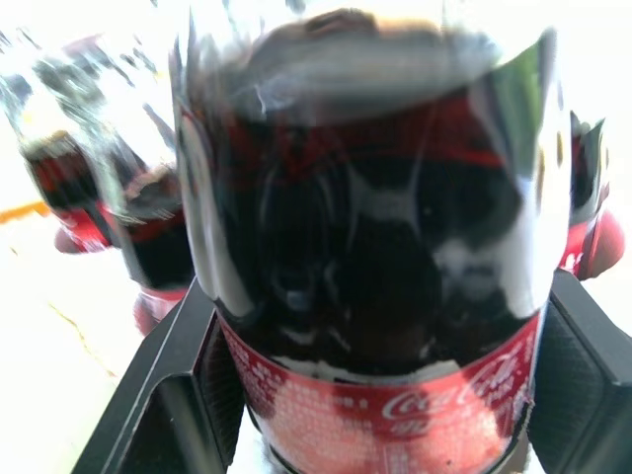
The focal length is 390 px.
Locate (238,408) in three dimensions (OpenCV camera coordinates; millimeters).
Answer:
(-13, 32, 72)

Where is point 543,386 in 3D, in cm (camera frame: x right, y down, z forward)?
(4.0, 2.6, 6.6)

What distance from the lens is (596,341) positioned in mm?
61

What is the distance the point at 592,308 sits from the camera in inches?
2.62

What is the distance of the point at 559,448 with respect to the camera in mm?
63

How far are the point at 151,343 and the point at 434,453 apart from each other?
0.048 metres

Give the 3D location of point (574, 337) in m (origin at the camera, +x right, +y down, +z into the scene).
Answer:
(0.043, 0.016, 0.062)

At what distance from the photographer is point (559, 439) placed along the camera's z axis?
63mm

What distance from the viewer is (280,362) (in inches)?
2.24

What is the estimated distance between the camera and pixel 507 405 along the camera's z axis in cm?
6.2

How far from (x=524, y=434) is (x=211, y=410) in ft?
0.182

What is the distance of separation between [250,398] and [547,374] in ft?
0.168

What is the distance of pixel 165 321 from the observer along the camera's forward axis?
68 millimetres

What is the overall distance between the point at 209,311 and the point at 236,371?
1.2cm

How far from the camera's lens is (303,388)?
0.057 metres

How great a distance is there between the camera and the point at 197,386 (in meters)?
0.060

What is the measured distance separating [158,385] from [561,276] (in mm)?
73
